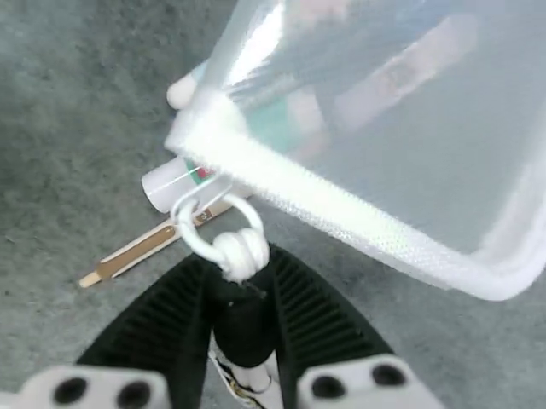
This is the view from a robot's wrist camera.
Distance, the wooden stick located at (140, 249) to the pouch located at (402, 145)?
About 13.4 centimeters.

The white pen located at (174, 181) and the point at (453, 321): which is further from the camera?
The point at (453, 321) is farther.

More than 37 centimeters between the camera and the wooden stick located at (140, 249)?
No.

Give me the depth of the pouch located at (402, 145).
The pouch located at (402, 145) sits about 17.6 centimeters away.

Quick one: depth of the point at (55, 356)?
I'd say 21.3 centimeters.

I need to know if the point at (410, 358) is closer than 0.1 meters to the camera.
No.

